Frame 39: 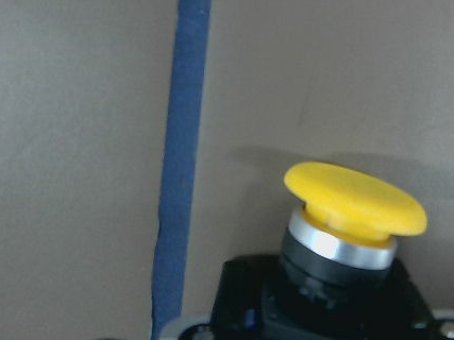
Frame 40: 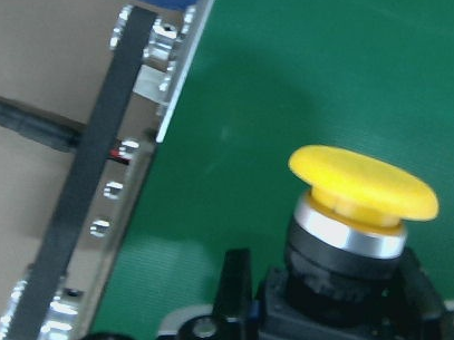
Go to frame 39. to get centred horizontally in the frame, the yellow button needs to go left.
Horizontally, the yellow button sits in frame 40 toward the right.
